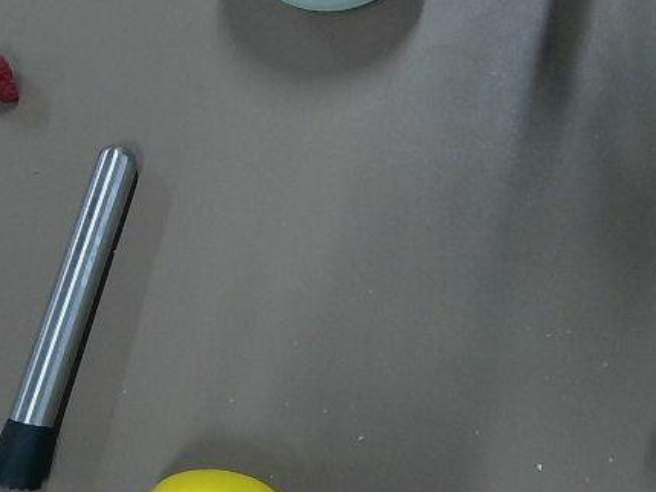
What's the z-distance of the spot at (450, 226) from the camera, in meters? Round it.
Somewhere near 0.41 m.

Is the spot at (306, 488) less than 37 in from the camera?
yes

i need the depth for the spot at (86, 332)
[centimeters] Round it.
It's about 43 cm away.

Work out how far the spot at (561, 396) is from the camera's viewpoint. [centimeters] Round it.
The depth is 38 cm.

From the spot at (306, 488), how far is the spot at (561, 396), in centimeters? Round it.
Approximately 15 cm.

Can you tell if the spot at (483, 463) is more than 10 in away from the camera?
yes

